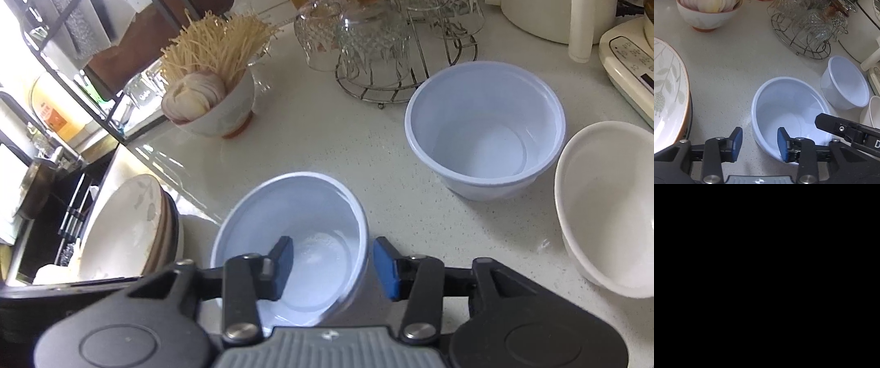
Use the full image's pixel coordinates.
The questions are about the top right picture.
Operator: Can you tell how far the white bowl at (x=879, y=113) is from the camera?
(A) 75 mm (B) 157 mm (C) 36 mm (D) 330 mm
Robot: D
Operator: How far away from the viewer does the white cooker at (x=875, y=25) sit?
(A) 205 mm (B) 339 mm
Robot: B
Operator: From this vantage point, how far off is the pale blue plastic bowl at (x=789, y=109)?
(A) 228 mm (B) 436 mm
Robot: A
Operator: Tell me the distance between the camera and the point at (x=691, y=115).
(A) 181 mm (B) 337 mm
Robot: A
